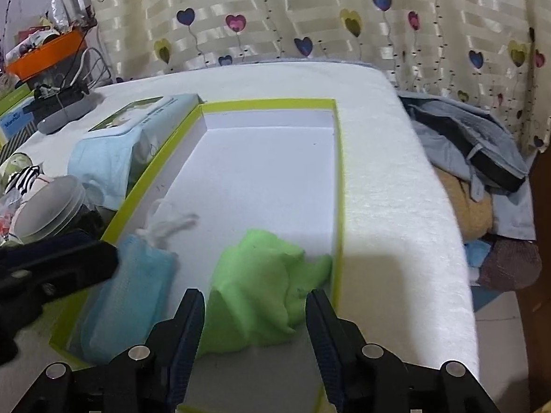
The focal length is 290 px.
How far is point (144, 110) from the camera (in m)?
0.246
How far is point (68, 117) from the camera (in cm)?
48.1
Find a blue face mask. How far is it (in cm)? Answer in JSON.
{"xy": [130, 304], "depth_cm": 15.5}
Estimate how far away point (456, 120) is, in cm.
43.1
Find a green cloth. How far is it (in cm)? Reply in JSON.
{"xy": [263, 279], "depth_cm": 14.5}
